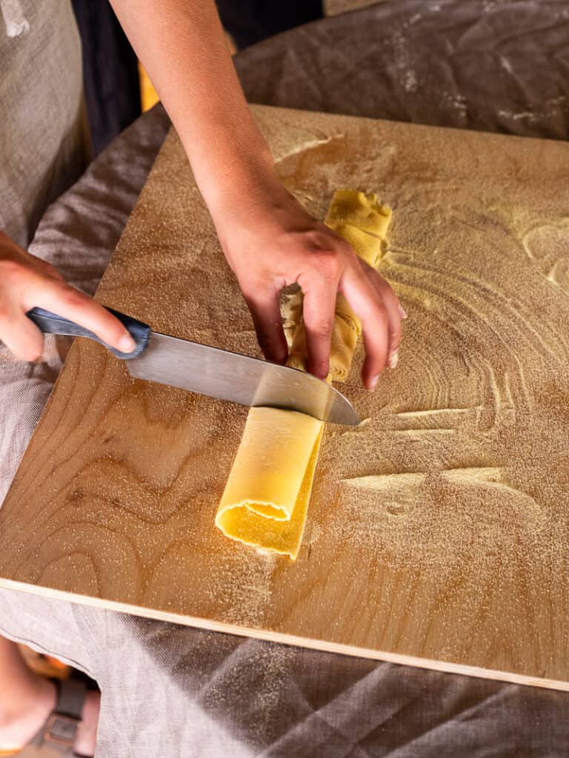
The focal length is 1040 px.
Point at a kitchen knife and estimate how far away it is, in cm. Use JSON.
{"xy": [213, 369], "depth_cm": 77.4}
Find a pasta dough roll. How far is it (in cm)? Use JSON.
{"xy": [297, 435], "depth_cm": 76.5}
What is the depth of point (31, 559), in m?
0.74
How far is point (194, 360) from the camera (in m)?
0.77
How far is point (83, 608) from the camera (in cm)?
74.4
